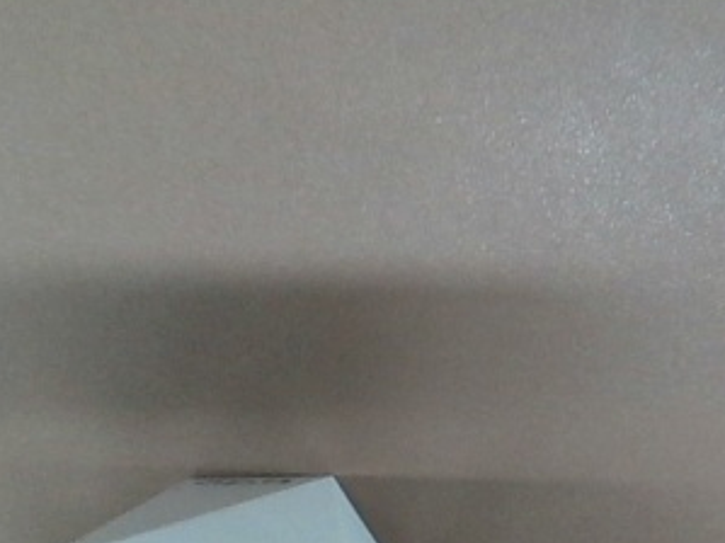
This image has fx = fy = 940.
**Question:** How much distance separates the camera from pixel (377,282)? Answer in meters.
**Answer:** Roughly 0.201 m.

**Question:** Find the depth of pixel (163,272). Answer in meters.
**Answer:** Roughly 0.208 m.

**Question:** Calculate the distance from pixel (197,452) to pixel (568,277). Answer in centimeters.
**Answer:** Roughly 8.9 cm.

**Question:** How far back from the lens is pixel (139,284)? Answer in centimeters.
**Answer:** Roughly 20.9 cm.

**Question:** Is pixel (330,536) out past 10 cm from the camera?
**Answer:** Yes.

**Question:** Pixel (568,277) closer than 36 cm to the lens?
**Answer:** Yes.

